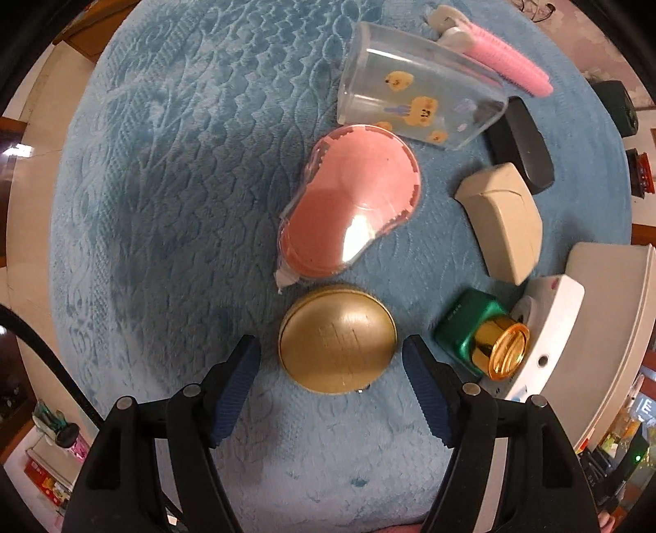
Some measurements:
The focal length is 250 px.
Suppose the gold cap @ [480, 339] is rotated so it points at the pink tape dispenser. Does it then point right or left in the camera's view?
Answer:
left
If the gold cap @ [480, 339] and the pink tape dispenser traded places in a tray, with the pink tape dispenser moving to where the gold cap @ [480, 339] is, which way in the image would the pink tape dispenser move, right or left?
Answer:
right
